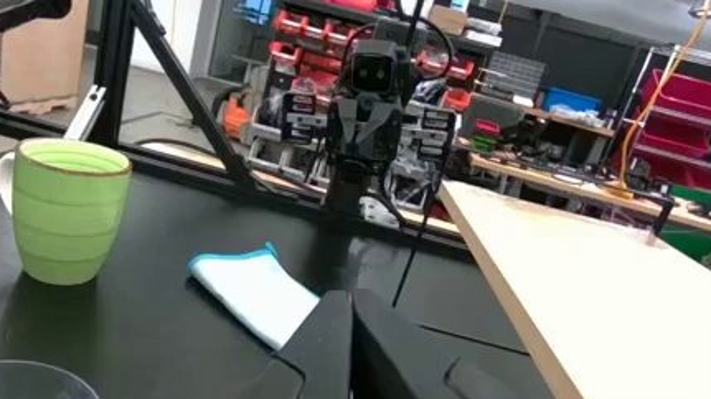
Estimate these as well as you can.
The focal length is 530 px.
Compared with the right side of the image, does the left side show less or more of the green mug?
more
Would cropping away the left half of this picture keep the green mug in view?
no
